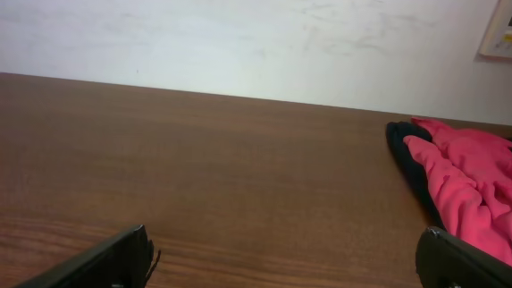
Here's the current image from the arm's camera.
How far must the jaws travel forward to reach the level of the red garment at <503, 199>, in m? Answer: 0.212m forward.
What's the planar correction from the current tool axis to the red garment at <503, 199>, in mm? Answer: It's 263mm to the right and 143mm down in the gripper's frame.
